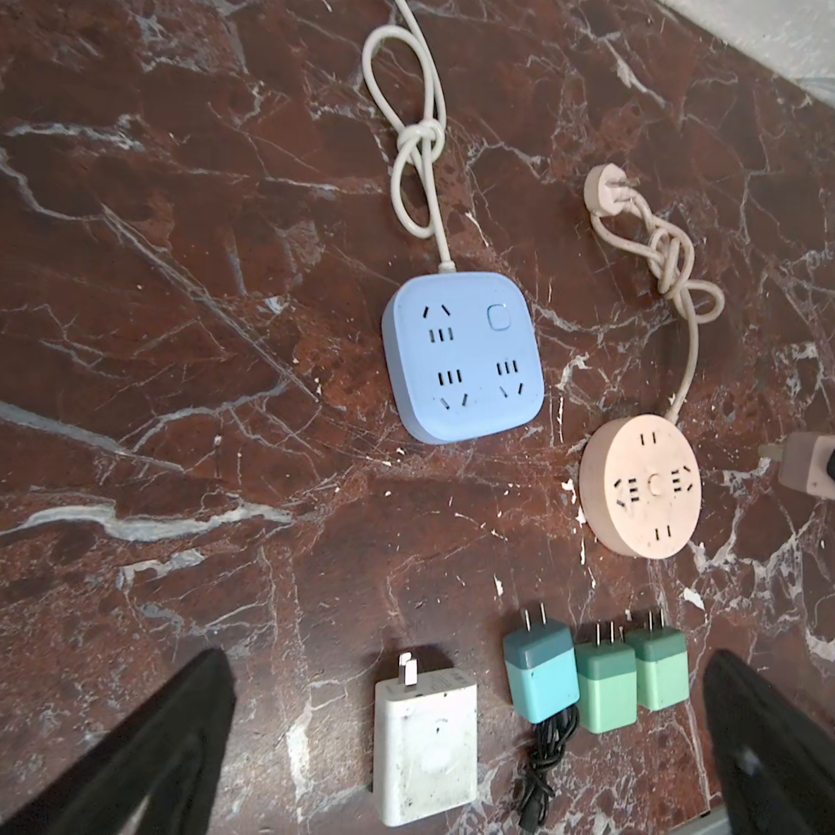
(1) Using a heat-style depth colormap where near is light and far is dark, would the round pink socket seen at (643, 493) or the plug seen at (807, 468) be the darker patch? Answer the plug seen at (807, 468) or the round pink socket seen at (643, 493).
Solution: the round pink socket
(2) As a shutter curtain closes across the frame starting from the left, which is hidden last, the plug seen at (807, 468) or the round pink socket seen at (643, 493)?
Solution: the plug
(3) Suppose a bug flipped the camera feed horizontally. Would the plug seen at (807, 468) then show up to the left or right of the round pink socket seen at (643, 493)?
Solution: left
